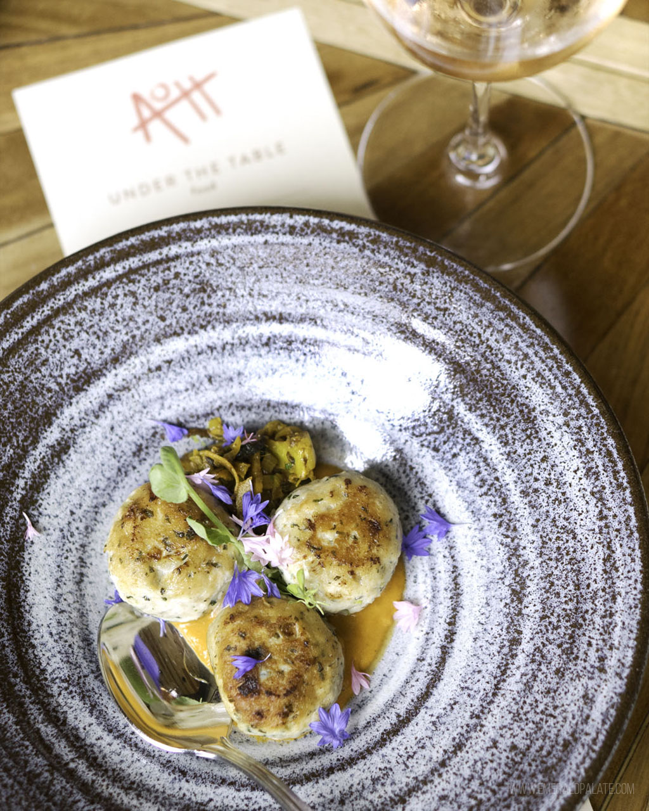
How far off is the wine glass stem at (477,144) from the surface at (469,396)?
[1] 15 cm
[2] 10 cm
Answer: [2] 10 cm
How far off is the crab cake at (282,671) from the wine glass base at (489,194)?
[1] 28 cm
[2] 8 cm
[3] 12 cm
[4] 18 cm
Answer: [4] 18 cm
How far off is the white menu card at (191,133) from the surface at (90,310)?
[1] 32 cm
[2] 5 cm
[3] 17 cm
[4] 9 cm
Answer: [4] 9 cm
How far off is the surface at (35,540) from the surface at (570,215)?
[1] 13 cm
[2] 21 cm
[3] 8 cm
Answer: [2] 21 cm
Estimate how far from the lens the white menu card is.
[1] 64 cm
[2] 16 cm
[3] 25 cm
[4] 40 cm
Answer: [4] 40 cm
